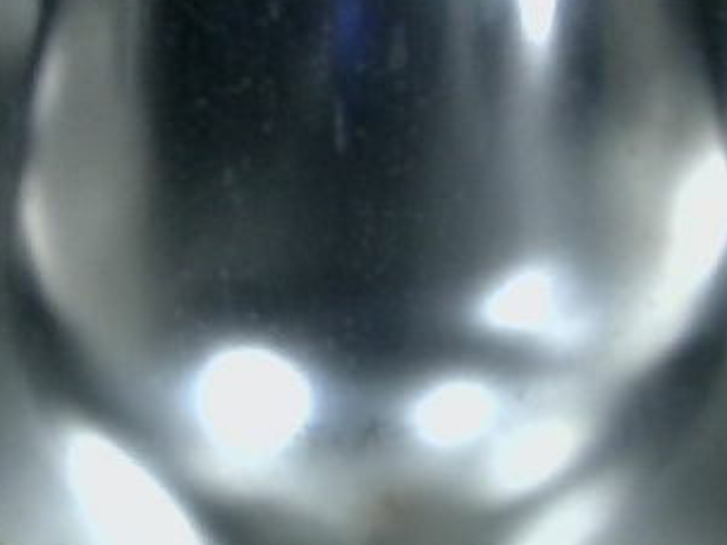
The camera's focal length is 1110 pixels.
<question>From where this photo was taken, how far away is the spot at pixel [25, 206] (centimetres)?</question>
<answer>About 10.6 cm.</answer>
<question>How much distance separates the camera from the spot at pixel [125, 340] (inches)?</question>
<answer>Estimated at 4.1 in.</answer>
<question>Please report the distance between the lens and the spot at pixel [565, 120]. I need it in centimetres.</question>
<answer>It's roughly 11.1 cm from the lens.</answer>
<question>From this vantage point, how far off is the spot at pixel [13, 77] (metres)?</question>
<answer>Somewhere near 0.108 m.</answer>
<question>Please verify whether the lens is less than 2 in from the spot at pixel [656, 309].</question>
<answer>No</answer>
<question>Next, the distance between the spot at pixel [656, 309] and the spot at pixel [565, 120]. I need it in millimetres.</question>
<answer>roughly 20 mm</answer>
